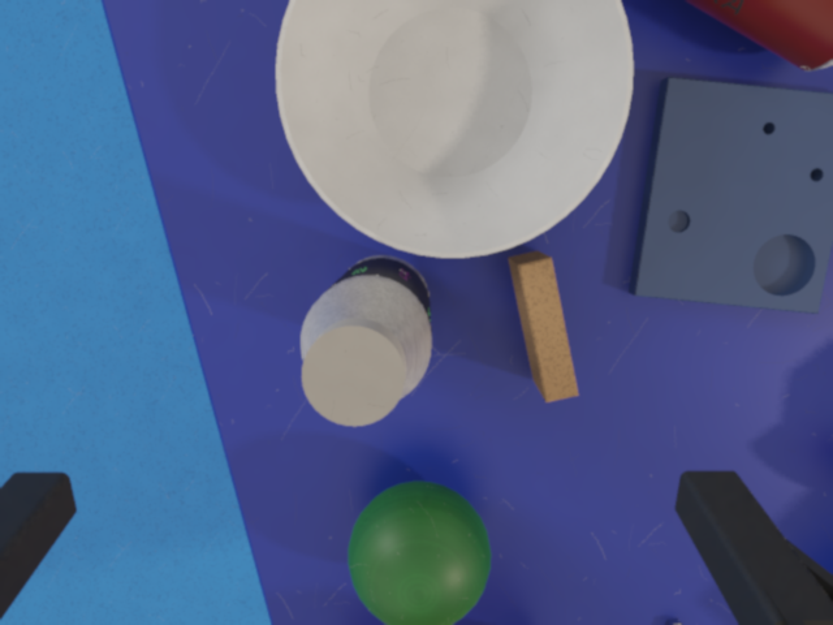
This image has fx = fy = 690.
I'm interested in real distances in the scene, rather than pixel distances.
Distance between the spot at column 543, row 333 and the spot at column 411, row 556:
11.0 centimetres
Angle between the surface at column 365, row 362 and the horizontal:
0 deg
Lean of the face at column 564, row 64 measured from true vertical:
40 deg
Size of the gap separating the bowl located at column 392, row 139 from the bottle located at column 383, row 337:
0.8 centimetres
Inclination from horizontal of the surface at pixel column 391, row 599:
23 deg
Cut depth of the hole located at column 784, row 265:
0.7 centimetres
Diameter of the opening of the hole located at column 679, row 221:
1.0 centimetres
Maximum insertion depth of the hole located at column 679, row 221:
0.4 centimetres
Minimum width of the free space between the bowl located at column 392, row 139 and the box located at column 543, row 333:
1.2 centimetres
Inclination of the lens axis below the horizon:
80 deg
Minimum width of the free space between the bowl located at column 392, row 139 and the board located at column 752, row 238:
4.0 centimetres
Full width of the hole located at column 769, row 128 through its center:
0.5 centimetres
